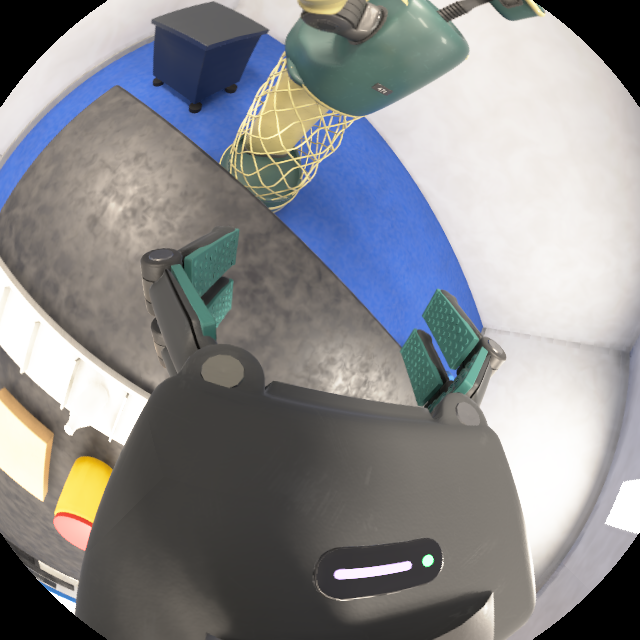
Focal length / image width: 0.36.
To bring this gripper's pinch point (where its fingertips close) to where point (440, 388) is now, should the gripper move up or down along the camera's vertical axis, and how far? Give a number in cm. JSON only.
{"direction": "down", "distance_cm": 4.8}

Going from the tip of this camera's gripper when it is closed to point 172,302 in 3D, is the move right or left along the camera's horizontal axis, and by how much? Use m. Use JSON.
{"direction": "left", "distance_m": 0.047}

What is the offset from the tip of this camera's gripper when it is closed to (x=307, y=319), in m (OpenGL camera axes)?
(-0.041, -0.012, -0.514)

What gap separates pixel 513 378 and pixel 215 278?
4.15 meters

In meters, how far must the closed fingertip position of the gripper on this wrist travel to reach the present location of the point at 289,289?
0.49

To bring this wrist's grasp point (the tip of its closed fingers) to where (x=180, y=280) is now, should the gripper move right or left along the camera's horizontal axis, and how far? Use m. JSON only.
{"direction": "left", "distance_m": 0.047}

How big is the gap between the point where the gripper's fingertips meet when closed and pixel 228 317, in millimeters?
462

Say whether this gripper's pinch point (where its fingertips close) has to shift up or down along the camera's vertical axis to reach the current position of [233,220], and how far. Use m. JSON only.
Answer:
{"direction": "up", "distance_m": 0.230}

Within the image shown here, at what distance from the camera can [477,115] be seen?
1.07m

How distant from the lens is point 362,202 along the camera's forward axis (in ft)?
6.00

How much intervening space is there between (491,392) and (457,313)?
4.01 meters

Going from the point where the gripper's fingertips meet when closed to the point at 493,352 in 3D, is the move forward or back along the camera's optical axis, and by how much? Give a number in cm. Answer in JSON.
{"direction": "back", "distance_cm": 5.1}

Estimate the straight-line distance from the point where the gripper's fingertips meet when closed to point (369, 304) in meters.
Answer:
1.91

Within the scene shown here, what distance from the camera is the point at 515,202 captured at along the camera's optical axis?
4.995 ft

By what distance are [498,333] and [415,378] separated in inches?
176.72

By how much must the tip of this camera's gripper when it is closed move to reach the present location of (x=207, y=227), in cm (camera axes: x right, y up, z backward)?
(-27.3, 20.6, -34.6)

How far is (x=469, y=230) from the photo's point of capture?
225.9 centimetres

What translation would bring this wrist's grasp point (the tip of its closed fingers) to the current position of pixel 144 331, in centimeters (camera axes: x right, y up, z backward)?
(-41.0, -3.9, -29.7)

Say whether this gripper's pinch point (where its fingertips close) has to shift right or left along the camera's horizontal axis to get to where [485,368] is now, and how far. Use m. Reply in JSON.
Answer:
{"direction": "right", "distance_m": 0.053}

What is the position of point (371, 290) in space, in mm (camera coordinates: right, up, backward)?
(451, 258, -1980)
